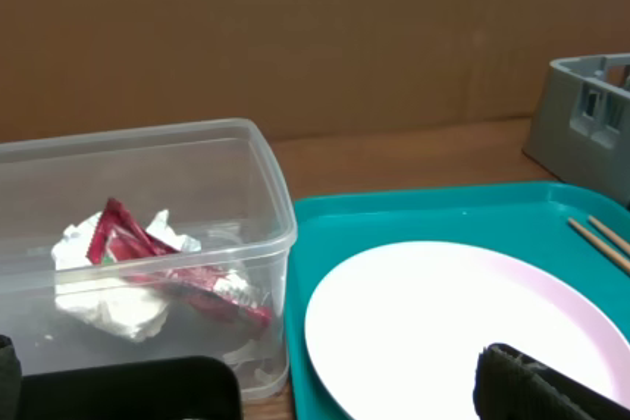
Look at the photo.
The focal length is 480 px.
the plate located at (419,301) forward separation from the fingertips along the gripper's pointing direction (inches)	7.8
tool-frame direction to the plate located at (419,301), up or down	down
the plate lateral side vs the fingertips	right
